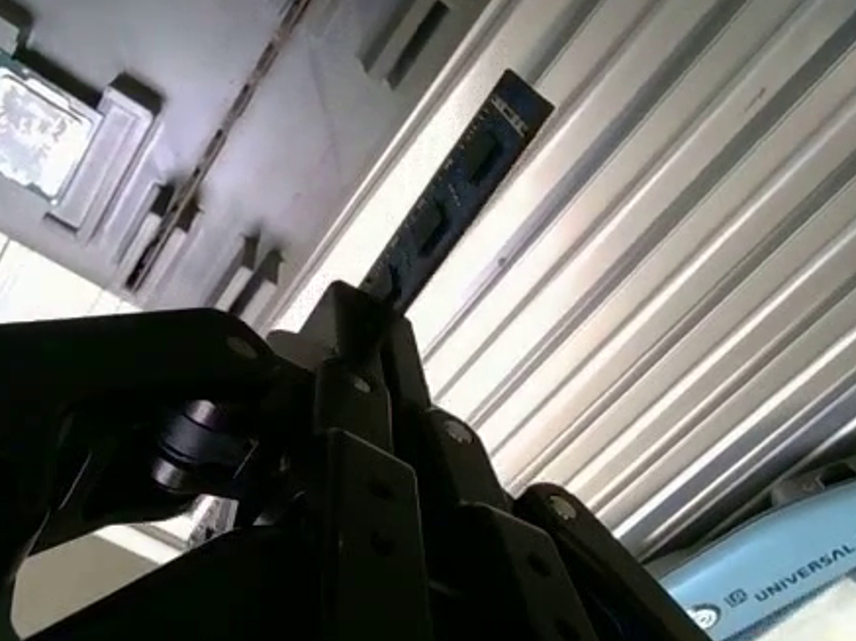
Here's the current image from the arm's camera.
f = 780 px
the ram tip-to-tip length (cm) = 4.6
